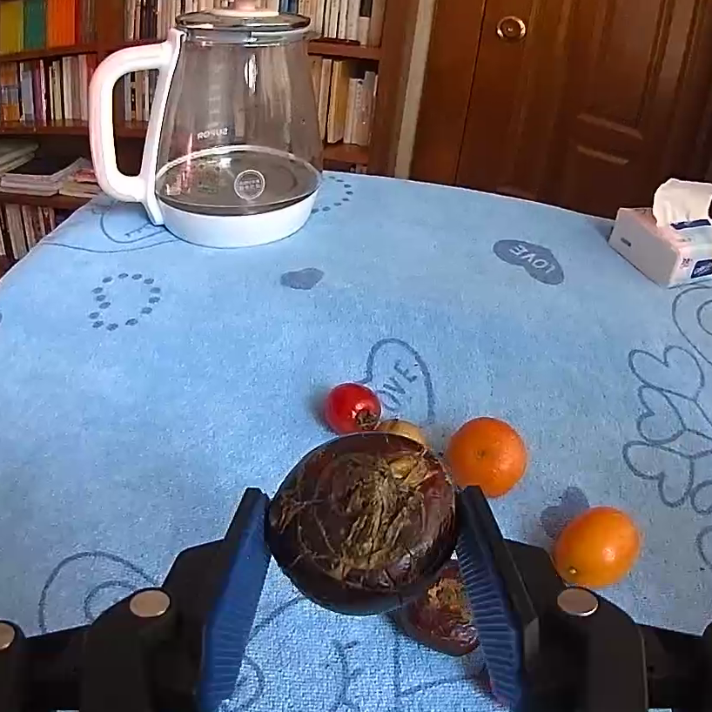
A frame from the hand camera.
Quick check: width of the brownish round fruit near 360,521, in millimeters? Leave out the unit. 43
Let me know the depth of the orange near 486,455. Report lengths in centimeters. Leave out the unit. 24.6
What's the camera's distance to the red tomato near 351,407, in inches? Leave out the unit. 10.8
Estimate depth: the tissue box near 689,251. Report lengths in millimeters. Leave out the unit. 449
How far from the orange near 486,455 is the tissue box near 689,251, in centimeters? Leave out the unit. 36.6
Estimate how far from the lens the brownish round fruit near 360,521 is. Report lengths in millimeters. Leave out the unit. 110
